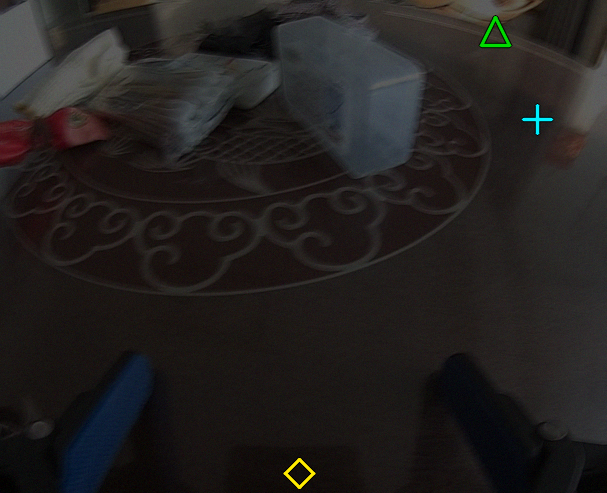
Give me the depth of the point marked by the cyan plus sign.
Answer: 24.4 centimeters
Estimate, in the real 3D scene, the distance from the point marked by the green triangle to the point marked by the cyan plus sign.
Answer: 29.9 centimeters
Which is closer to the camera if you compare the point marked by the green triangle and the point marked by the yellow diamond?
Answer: the point marked by the yellow diamond
